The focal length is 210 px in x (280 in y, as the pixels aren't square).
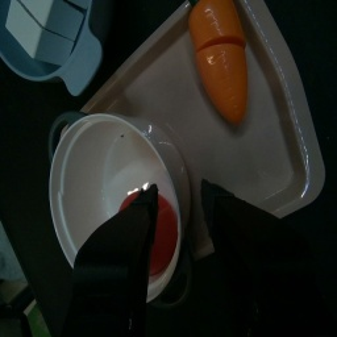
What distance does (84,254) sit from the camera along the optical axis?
0.07 metres

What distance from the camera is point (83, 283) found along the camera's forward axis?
70 millimetres

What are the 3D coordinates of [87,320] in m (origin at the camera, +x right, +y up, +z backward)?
(-0.026, -0.037, -0.065)

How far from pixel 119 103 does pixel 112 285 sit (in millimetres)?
186

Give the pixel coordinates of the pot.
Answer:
[119,199]

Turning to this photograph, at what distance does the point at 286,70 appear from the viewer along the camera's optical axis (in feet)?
0.58

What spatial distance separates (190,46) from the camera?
20.3cm

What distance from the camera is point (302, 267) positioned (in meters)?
0.07

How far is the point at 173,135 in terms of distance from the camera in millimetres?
217

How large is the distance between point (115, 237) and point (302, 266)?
6.8 cm

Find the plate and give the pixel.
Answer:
[270,133]

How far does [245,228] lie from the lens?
0.08 metres

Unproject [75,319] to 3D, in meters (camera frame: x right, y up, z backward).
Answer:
(-0.030, -0.037, -0.066)

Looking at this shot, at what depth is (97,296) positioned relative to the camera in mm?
70

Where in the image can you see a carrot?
(221,59)
